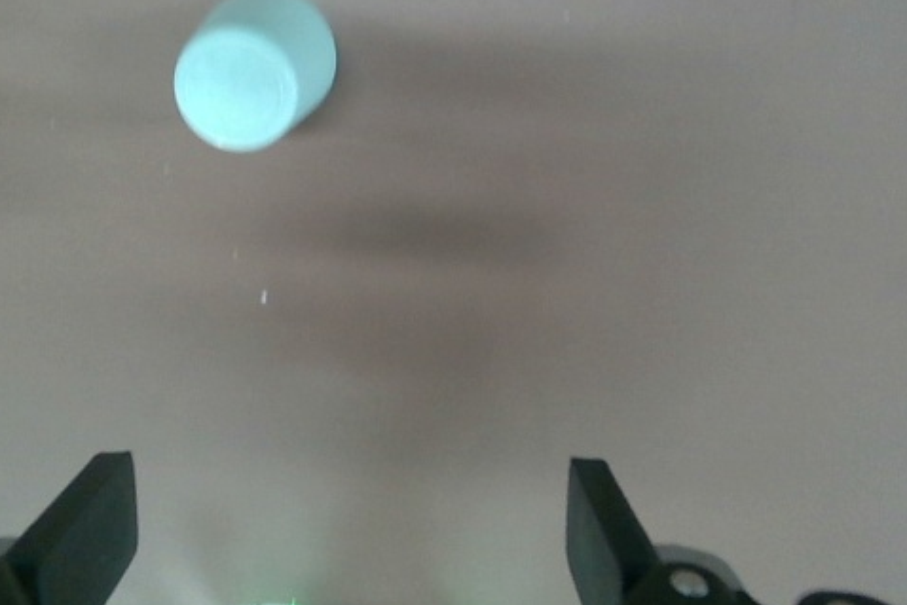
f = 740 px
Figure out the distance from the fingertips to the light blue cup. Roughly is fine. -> 21 cm
